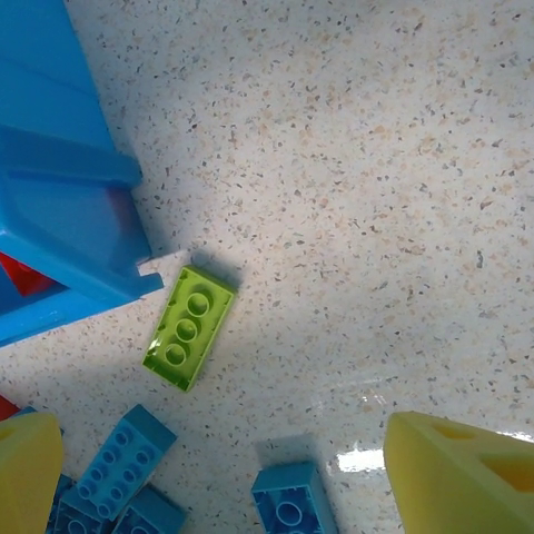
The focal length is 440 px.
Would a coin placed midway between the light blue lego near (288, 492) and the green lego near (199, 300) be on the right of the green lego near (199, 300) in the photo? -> yes
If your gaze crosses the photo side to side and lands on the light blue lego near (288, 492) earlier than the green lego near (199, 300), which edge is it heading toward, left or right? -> left
